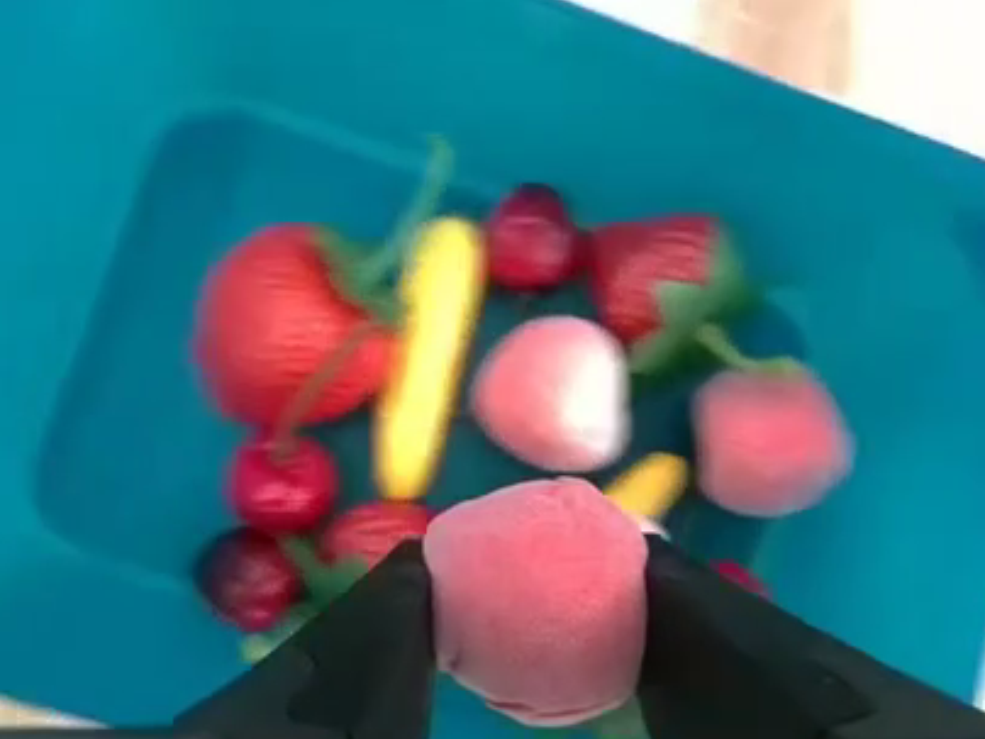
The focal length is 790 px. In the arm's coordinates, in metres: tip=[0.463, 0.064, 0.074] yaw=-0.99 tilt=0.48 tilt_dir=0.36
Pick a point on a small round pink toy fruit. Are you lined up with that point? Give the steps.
Small round pink toy fruit: pixel (552, 381)
Where the gripper would land: (527, 572)
Error right in the picture ≈ 0.013 m
Error up in the picture ≈ 0.034 m
Picture right, in the arm's axes = (cos(yaw), sin(yaw)) = (cos(-0.99), sin(-0.99)) = (0.549, -0.836)
Picture up, in the arm's axes = (-sin(yaw), cos(yaw)) = (0.836, 0.549)
Move = error right × picture right + error up × picture up = 0.013 × (0.549, -0.836) + 0.034 × (0.836, 0.549) = (0.036, 0.008) m
Goal = tip + move = (0.463, 0.064) + (0.036, 0.008) = (0.499, 0.072) m
Length of the move = √(0.036² + 0.008²) = 0.037 m
Lined up (within 0.02 m)? 0.037 ≥ 0.02, so no
